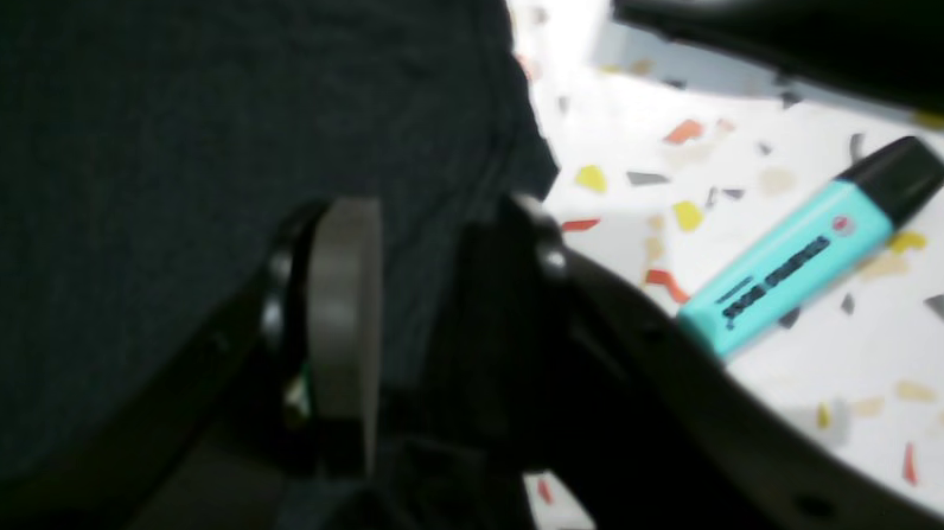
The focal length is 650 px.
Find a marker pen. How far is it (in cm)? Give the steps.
Pixel: (869, 202)
Edge pixels: (791, 215), (840, 276)
Span in the image = √((840 - 791)² + (276 - 215)²) = 78 px
Real span ≈ 2.5 cm
Depth = focal length · real span / span in the image = 650 · 2.5 / 78 = 20.8 cm
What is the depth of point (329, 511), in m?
0.224
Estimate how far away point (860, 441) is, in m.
0.216
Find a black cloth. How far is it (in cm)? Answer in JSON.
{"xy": [52, 48], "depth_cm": 26.1}
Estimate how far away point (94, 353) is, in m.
0.238
